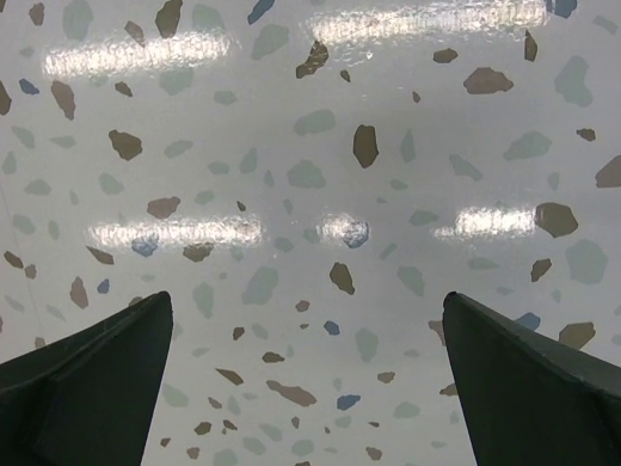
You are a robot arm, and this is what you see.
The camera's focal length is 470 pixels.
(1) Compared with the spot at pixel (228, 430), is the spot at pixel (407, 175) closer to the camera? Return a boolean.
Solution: True
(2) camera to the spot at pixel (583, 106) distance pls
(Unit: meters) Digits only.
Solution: 0.210
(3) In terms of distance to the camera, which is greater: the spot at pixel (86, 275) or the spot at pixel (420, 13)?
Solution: spot at pixel (86, 275)
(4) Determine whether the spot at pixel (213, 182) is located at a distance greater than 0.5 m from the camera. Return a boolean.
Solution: False
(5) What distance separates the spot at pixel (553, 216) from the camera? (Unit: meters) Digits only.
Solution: 0.226
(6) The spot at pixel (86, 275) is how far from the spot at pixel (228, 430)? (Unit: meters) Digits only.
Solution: 0.132
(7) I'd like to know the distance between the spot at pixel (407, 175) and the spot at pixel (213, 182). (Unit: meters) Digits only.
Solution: 0.101
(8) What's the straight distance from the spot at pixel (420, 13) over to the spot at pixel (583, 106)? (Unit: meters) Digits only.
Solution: 0.084
